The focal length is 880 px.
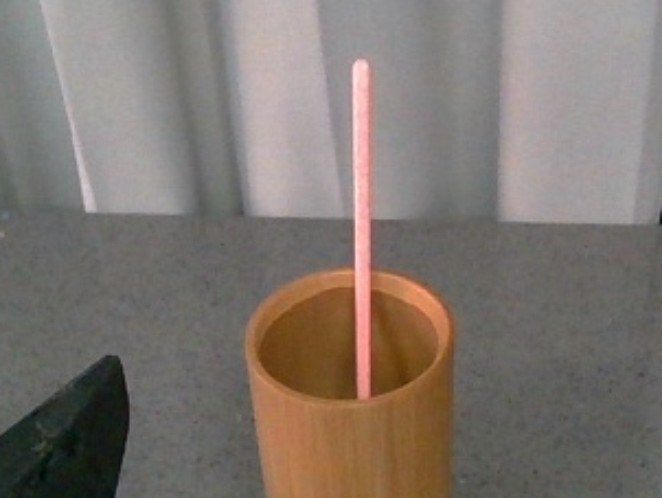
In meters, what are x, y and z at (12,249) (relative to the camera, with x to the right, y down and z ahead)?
(-0.228, -0.001, 0.647)

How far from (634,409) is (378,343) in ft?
0.588

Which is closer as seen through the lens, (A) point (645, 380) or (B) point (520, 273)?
(A) point (645, 380)

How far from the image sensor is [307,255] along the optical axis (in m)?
0.617

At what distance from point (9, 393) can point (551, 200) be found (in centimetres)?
38.2

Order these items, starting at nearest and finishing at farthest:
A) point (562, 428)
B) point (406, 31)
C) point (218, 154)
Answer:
point (562, 428) → point (406, 31) → point (218, 154)

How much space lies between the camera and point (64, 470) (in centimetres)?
8.7

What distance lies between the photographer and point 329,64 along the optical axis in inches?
22.81

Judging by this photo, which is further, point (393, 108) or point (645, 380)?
point (393, 108)

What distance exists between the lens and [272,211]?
67.7cm

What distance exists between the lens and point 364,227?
36.5cm

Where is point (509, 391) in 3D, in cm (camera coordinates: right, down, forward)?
(10.2, 8.0, 49.4)

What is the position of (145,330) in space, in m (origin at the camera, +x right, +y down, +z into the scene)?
(-0.115, 0.050, 0.561)

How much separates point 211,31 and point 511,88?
21.9 cm

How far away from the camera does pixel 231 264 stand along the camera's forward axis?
0.615 meters

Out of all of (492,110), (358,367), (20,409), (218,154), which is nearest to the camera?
(358,367)

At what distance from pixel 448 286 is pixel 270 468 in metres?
0.259

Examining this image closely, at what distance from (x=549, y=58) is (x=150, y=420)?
0.336 metres

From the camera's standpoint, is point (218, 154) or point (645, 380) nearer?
point (645, 380)

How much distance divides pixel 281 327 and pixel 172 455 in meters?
0.146

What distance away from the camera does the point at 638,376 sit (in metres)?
0.498

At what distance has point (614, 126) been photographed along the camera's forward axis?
0.588m

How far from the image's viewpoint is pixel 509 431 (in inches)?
18.44
